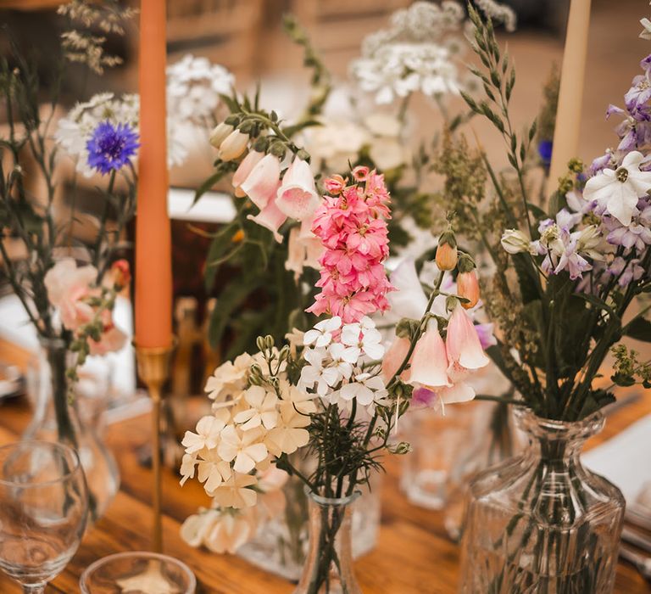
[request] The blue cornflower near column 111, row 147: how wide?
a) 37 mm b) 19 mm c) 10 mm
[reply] a
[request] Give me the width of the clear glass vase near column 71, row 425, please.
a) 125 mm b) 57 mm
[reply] b
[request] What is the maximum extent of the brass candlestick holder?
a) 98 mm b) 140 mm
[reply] b
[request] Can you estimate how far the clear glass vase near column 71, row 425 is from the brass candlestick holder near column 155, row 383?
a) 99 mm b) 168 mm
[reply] a
